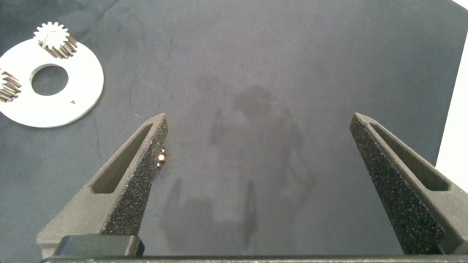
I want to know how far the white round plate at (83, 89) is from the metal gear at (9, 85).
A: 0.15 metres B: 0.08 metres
B
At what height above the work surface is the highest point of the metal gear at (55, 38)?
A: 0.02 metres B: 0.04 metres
B
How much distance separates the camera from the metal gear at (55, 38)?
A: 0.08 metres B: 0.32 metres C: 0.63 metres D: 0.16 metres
B
